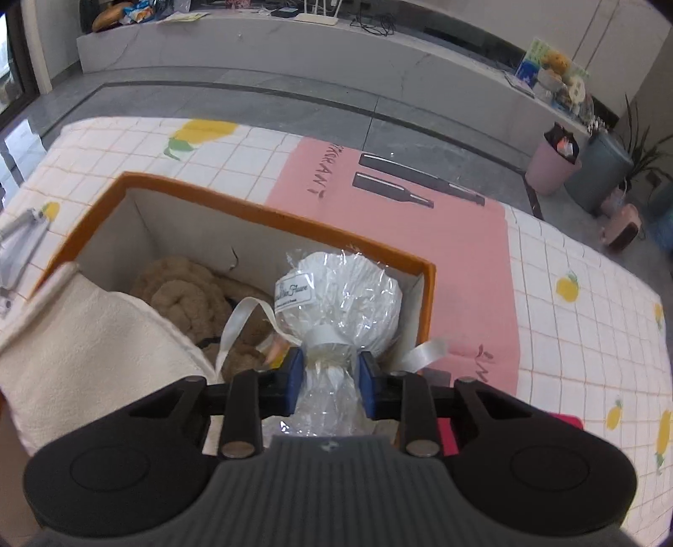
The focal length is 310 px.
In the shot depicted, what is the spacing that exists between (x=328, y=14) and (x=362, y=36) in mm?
271

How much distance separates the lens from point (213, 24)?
1.034 m

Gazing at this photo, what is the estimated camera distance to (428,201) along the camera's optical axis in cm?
35.0

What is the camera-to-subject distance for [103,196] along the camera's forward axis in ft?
0.518

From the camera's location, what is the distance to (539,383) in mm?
259

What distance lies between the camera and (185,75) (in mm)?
1199

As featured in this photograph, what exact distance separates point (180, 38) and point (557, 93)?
189.5 centimetres

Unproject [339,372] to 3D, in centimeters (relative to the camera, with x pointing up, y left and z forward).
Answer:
(-3.5, -0.3, 12.1)

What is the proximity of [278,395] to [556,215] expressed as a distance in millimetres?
1415

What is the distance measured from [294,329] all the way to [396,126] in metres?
1.228

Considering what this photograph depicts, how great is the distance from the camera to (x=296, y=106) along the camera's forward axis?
3.659ft

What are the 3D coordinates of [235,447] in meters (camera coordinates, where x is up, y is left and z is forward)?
(-0.034, 0.020, 0.056)

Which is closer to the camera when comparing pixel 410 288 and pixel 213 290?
pixel 410 288

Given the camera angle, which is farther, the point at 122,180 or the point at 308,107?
the point at 308,107

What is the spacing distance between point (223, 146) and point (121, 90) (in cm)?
145.0

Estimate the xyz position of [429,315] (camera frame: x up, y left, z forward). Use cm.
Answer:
(-1.5, -4.4, 13.7)

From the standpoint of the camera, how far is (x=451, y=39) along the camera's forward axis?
1.112 m

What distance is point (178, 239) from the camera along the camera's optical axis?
210 millimetres

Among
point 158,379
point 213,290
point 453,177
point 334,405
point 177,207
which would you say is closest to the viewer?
point 334,405

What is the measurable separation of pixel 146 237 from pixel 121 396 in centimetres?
12.9

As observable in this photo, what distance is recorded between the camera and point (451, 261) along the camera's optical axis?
0.311 meters

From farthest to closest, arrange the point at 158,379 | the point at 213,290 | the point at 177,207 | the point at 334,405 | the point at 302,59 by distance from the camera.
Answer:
1. the point at 302,59
2. the point at 213,290
3. the point at 177,207
4. the point at 158,379
5. the point at 334,405

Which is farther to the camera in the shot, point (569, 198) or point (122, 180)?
point (569, 198)
